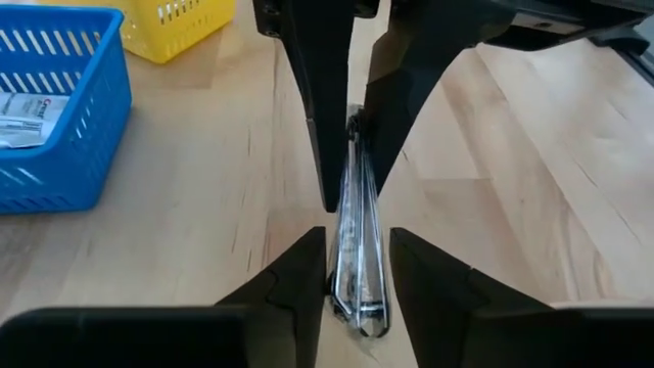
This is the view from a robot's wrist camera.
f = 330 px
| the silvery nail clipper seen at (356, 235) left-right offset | 0.002 meters left |
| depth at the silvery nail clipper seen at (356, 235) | 0.103 meters |
